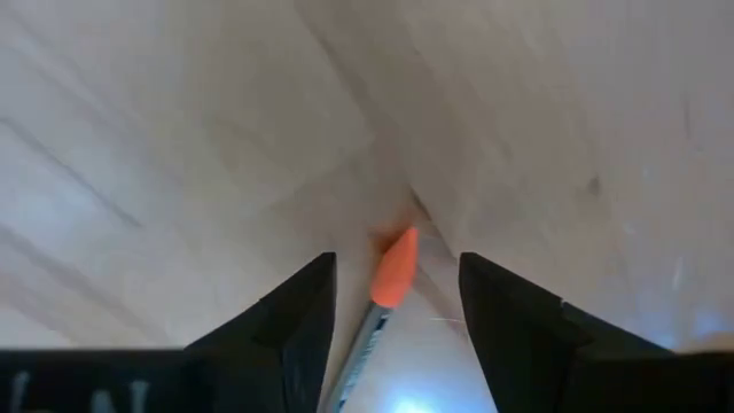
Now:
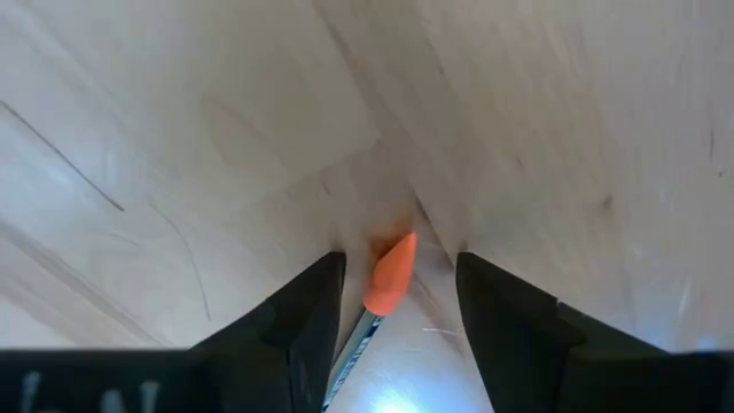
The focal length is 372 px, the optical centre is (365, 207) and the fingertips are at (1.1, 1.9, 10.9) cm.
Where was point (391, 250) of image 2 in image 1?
[394, 244]
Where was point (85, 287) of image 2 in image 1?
[100, 297]
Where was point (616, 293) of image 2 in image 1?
[608, 272]
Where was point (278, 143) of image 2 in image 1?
[281, 153]
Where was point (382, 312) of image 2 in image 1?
[390, 305]
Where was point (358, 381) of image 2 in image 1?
[374, 374]
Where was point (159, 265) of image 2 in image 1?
[171, 272]
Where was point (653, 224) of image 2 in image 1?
[639, 204]
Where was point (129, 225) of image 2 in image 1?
[140, 237]
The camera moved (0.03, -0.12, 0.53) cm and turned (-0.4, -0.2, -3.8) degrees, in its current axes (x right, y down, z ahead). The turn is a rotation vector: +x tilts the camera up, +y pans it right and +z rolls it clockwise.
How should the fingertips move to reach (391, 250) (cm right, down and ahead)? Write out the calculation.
Same point in image 1: (394, 244)
Lens distortion: small
Corrected for the turn = (394, 244) rotated by (0.4, 0.2, 3.8) degrees = (393, 243)
Parallax in y = 243 - 250 = -7 px, too small to triangulate
Depth ≈ 10.7 cm
Right of the camera = (x - centre x) * depth / focal length = (391 - 365) * 10.7 / 372 = 0.7 cm
Down from the camera = (y - centre y) * depth / focal length = (250 - 207) * 10.7 / 372 = 1.2 cm
From the fingertips = (right, down, depth) - fingertips = (0.7, 1.2, 10.7) - (1.1, 1.9, 10.9) = (-0.4, -0.7, -0.2) cm
Between the fingers? yes
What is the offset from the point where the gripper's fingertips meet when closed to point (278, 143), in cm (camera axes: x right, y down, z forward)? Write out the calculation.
Same point in image 1: (281, 153)
Lens distortion: small
Corrected for the turn = (281, 153) rotated by (0.4, 0.2, 3.8) degrees = (286, 145)
Parallax in x = 286 - 278 = 8 px, too small to triangulate
Depth ≈ 8.9 cm
Right of the camera = (x - centre x) * depth / focal length = (278 - 365) * 8.9 / 372 = -2.1 cm
Down from the camera = (y - centre y) * depth / focal length = (143 - 207) * 8.9 / 372 = -1.5 cm
From the fingertips = (right, down, depth) - fingertips = (-2.1, -1.5, 8.9) - (1.1, 1.9, 10.9) = (-3.2, -3.4, -2.0) cm
Between the fingers? no
